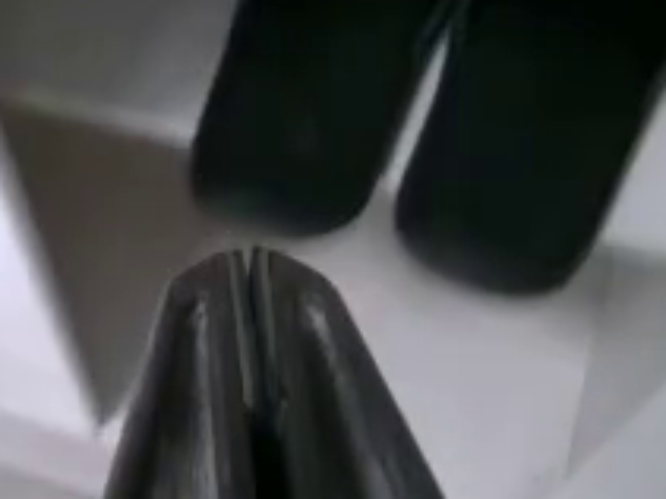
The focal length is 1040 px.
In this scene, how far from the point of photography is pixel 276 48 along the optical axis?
0.455m

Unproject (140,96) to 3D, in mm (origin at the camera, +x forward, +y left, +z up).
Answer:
(457, 86, 68)

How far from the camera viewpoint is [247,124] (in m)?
0.445

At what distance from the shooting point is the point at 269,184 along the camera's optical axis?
43.3cm

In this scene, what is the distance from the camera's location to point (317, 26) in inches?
18.02

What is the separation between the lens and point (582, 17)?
429 millimetres

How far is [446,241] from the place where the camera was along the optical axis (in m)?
0.413

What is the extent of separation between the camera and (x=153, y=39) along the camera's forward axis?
0.472 metres

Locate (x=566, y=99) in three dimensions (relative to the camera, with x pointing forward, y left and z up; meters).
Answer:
(0.420, -0.087, 0.057)

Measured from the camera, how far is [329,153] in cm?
43.6

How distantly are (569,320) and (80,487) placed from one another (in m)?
0.359

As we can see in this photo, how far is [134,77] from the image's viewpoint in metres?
0.463

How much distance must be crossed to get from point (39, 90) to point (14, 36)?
0.033 metres

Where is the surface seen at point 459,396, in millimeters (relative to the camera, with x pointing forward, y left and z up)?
(656, -76, -91)
